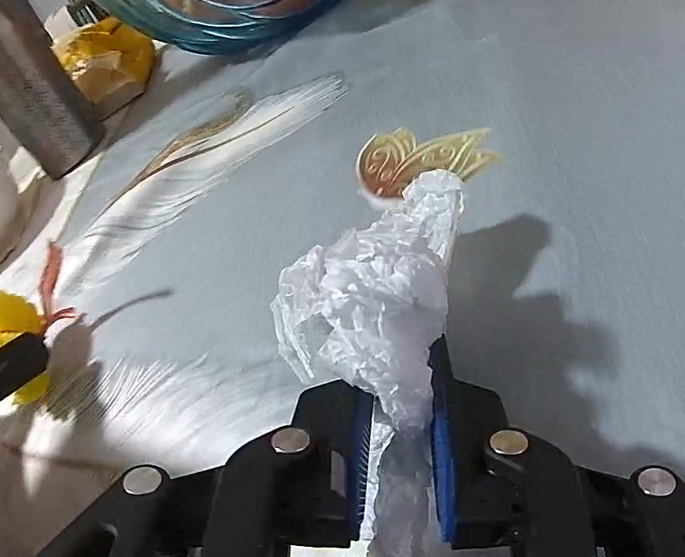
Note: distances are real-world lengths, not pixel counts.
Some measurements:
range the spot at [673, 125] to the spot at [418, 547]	17.2 cm.
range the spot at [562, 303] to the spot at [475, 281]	2.9 cm.
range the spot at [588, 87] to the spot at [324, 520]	19.7 cm.
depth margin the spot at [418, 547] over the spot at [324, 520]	3.0 cm.
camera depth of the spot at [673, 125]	14.8 cm.
